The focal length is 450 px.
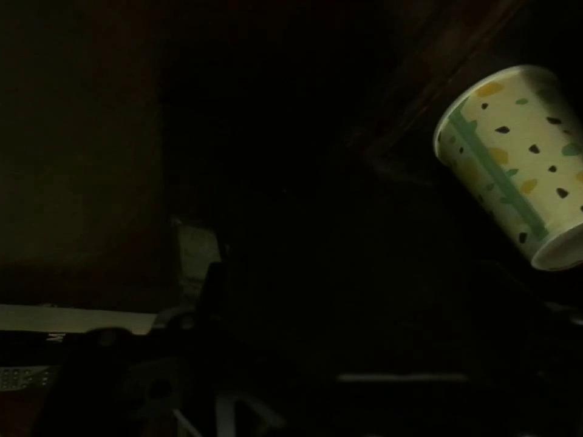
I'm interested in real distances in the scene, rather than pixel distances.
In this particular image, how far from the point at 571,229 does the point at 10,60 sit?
313mm

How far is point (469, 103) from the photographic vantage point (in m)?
0.308

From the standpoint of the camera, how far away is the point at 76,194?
0.308 metres

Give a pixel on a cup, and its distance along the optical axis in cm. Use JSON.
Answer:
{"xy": [534, 167], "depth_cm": 27.2}

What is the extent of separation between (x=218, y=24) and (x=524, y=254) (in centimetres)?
22.4

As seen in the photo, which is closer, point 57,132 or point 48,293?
point 57,132

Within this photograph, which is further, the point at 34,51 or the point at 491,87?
the point at 491,87

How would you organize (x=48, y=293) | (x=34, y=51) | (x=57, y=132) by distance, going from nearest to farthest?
(x=34, y=51) < (x=57, y=132) < (x=48, y=293)

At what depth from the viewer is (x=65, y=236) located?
0.340m

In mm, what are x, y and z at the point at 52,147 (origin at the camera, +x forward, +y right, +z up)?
(271, -149, 44)

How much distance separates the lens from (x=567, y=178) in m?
0.263

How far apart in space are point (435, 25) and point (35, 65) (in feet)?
0.740

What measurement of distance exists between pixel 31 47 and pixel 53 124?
51mm

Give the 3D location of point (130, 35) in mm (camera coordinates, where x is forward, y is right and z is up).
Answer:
(229, -84, 95)

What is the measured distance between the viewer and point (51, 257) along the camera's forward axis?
356mm

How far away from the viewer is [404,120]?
1.051 feet

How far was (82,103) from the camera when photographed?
9.94 inches

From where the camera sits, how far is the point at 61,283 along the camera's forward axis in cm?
39.0
